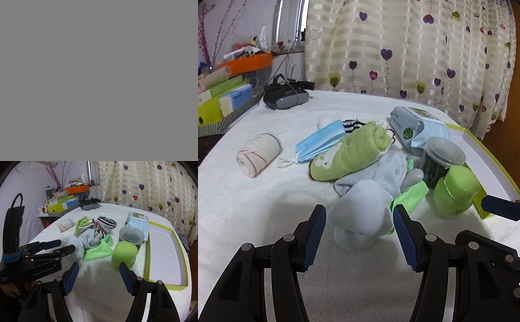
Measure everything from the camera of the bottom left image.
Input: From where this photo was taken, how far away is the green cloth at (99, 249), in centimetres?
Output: 20.0
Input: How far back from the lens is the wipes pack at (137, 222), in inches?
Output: 8.5
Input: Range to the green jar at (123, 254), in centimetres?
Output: 13.8
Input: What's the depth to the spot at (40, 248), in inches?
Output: 5.8
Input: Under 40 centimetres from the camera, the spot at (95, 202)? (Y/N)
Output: N.
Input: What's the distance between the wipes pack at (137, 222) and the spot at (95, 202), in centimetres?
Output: 40.3
